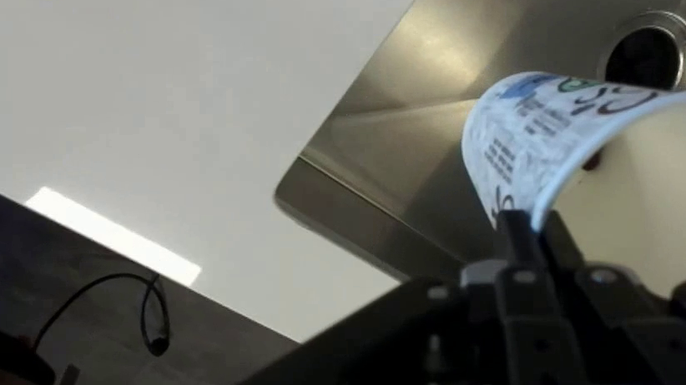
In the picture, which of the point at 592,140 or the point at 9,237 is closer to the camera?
the point at 592,140

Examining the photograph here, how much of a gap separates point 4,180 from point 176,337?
1116mm

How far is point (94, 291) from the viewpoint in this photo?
139.3cm

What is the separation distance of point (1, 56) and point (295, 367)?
14.16 inches

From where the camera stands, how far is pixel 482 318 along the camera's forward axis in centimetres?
12.0

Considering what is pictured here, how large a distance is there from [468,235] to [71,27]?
42.7 centimetres

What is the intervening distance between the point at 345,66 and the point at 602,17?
1.079 feet

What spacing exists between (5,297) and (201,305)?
39.0 cm

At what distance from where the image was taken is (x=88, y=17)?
0.38 metres

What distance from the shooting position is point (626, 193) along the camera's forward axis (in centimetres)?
23.8

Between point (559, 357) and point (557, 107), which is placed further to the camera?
point (557, 107)

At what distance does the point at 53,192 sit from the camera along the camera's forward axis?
0.42 metres

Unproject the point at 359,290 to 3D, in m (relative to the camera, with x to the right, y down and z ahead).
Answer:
(0.013, 0.075, 0.468)

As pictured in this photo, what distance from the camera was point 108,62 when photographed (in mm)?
392

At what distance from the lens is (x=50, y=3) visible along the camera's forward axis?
0.38 meters

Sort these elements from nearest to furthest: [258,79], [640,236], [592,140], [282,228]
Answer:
[592,140], [640,236], [258,79], [282,228]

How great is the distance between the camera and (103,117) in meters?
0.40

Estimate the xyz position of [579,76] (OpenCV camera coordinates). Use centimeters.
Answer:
(24.4, -12.0, 60.7)

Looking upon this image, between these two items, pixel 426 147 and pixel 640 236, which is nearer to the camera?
pixel 640 236

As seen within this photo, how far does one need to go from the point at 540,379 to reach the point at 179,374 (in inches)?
59.97

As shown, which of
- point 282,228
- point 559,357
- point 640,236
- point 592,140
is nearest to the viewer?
point 559,357

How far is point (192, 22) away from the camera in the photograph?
0.39 meters

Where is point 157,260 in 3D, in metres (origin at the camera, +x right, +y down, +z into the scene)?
(-0.127, 0.047, 0.443)
